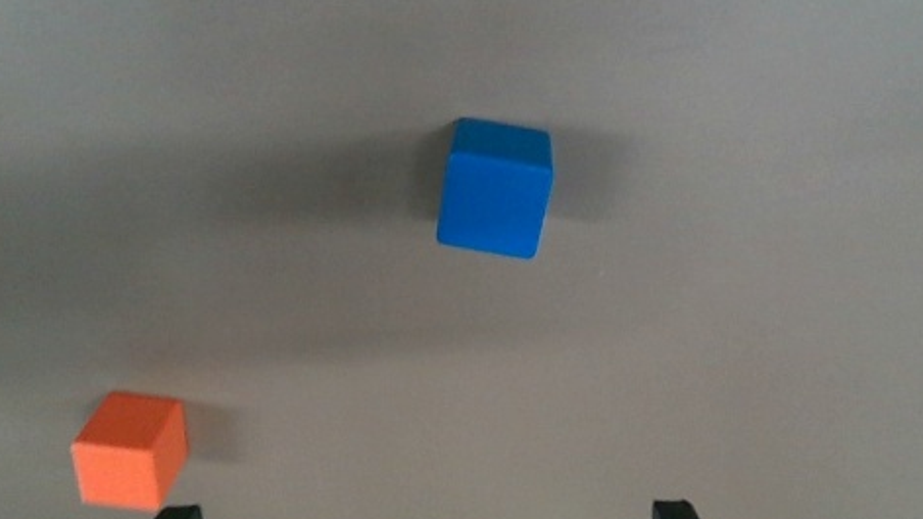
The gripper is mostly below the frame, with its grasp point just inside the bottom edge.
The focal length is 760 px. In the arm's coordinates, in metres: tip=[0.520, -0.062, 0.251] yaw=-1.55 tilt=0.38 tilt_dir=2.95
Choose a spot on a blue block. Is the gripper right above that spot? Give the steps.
Blue block: pixel (498, 181)
Going straight down, the gripper lands at: (488, 146)
Error right in the picture ≈ 0.005 m
Error up in the picture ≈ -0.012 m
Picture right, in the arm's axes = (cos(yaw), sin(yaw)) = (cos(-1.55), sin(-1.55)) = (0.021, -1.000)
Picture up, in the arm's axes = (-sin(yaw), cos(yaw)) = (1.000, 0.021)
Move = error right × picture right + error up × picture up = 0.005 × (0.021, -1.000) + (-0.012) × (1.000, 0.021) = (-0.012, -0.005) m
New position = tip + move = (0.520, -0.062) + (-0.012, -0.005) = (0.508, -0.067) m
Length of the move = √((-0.012)² + (-0.005)²) = 0.013 m
Lined up (within 0.02 m)? 0.013 < 0.02, so yes
